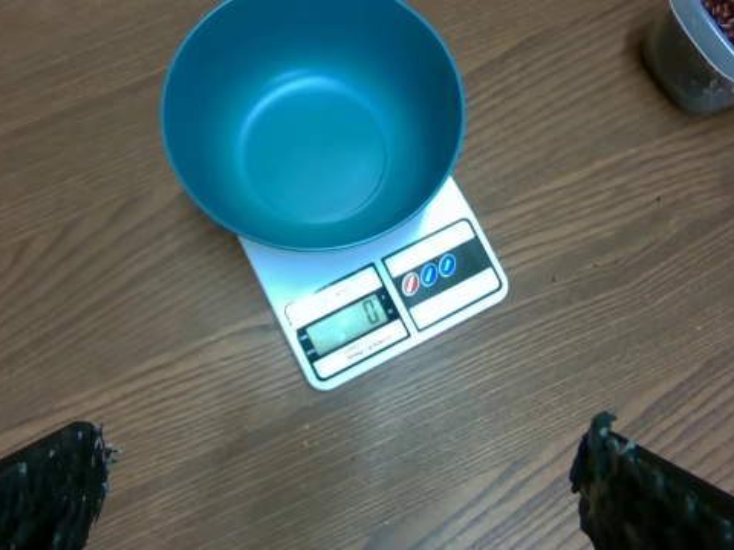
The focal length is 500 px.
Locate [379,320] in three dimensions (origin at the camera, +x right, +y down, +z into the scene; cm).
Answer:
(0.8, 3.0, 33.3)

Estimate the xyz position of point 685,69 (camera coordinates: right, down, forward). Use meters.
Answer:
(0.233, -0.151, 0.370)

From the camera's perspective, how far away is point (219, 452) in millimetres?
324

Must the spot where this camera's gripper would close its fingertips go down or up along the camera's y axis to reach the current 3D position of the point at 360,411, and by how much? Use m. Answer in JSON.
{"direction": "down", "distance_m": 0.058}

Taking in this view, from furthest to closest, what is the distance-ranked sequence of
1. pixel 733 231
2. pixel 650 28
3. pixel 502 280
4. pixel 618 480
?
pixel 650 28
pixel 733 231
pixel 502 280
pixel 618 480

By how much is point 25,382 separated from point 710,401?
0.472 meters

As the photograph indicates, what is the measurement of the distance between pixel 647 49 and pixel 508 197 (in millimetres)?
170

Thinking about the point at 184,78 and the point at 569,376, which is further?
the point at 569,376

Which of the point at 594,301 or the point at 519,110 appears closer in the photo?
the point at 594,301

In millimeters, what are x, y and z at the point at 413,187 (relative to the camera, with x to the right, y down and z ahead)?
(29, -55, 312)

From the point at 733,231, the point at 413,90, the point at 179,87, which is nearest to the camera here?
the point at 179,87

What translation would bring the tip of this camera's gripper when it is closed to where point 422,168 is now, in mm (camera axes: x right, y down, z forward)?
(39, -100, 216)

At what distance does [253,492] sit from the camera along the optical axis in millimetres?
320

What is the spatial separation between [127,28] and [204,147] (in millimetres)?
177

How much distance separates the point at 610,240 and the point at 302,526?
0.297 m

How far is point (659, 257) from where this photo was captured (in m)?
0.374

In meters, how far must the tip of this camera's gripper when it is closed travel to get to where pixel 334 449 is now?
0.249

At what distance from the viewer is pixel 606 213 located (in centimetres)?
37.9

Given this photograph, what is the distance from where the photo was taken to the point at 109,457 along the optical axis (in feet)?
1.045

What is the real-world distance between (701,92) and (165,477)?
0.465m

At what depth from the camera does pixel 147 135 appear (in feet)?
1.217

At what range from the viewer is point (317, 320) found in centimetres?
32.8

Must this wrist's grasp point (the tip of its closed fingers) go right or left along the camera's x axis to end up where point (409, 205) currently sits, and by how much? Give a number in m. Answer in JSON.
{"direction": "right", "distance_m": 0.029}

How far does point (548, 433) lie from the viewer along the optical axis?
341 mm

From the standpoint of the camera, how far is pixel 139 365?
1.092ft

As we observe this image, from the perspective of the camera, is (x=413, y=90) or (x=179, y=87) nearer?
(x=179, y=87)

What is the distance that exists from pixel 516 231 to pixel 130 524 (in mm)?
330
